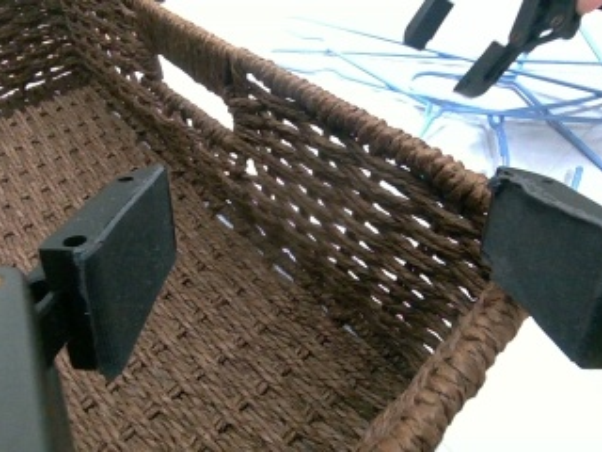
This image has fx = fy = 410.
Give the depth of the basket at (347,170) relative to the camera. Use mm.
160 mm
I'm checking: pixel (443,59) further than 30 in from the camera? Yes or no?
no
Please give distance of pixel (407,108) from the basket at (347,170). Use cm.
22 cm
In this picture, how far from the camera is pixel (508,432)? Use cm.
18 cm
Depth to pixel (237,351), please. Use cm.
20 cm
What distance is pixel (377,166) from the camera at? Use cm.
15 cm
